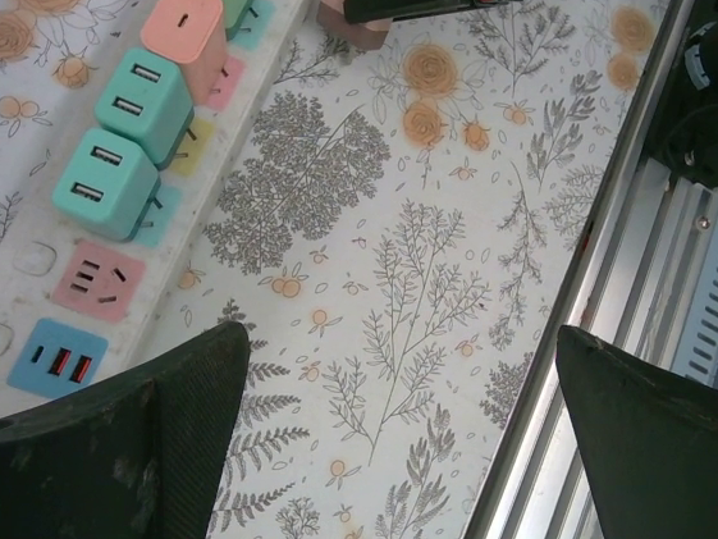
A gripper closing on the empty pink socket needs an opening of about 0.034 meters.
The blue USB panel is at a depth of 0.240 meters.
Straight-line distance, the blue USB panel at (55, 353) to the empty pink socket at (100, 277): 0.042 meters.
